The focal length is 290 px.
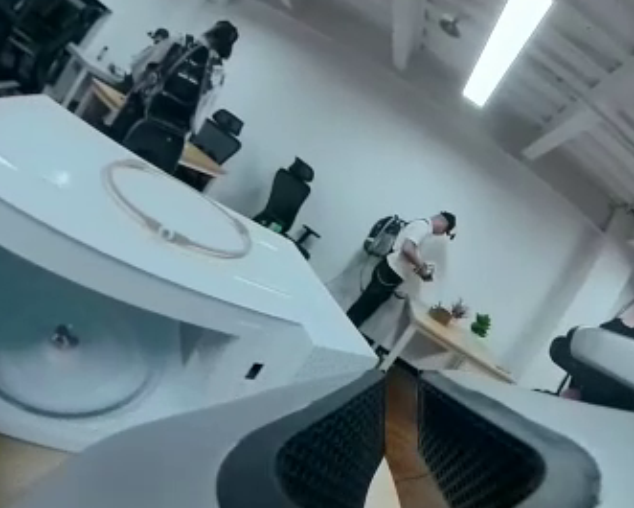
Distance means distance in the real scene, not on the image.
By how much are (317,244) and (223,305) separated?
283.9 centimetres

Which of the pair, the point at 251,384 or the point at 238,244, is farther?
the point at 238,244

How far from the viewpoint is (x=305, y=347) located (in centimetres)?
26.5

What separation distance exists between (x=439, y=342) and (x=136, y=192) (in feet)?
6.647

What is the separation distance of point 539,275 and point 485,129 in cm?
170.1

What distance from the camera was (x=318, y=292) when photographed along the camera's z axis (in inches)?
15.73

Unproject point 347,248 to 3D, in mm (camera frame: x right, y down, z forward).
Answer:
(309, -58, 2992)

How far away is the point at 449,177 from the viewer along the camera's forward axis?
2.658m

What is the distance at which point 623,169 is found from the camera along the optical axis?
1669mm

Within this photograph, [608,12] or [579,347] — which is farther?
[608,12]

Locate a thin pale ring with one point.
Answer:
[181,213]

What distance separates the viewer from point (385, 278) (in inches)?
96.64

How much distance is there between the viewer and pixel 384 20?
254.3cm

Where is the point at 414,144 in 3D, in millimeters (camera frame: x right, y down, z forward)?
(966, -1136, 2731)

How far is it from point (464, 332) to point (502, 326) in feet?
2.206

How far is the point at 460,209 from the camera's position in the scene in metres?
2.651

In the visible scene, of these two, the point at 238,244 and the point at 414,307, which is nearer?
the point at 238,244

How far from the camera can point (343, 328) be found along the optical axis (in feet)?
1.095
